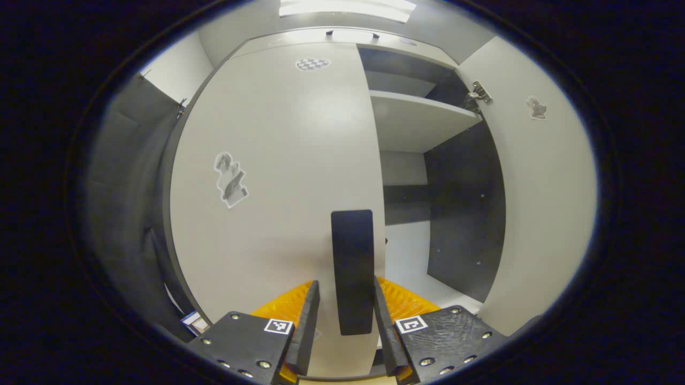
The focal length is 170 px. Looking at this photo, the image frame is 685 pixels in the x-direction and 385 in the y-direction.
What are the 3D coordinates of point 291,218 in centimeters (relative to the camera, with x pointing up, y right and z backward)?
(-2.4, -4.6, -15.1)

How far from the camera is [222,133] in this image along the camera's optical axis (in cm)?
15.4

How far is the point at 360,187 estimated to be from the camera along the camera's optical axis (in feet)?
0.52

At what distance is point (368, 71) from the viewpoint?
11.30 inches

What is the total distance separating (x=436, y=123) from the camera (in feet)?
0.88

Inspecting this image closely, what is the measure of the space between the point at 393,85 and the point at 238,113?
0.37 meters

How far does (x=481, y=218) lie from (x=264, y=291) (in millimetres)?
395

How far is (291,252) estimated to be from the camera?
14.8 cm

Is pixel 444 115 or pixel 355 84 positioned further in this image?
pixel 444 115

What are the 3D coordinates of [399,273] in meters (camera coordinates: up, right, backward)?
(-0.266, 0.172, -0.443)

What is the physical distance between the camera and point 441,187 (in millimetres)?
402

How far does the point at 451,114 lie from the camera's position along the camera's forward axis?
0.752ft

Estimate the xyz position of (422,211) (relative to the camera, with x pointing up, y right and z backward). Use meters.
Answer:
(-0.054, 0.235, -0.458)

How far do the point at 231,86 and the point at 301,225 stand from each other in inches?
9.72

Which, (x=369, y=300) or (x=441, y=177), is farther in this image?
(x=441, y=177)

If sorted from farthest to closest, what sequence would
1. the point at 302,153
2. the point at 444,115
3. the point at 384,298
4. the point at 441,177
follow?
the point at 441,177 > the point at 444,115 > the point at 302,153 > the point at 384,298

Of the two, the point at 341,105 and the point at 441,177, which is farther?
the point at 441,177

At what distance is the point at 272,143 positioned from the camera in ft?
0.52

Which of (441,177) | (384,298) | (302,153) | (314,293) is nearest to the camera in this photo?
(384,298)

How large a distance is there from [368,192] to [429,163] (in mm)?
377

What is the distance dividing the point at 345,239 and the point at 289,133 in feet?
0.42

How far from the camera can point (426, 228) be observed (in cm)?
45.9

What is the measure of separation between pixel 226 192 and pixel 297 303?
5.42 inches
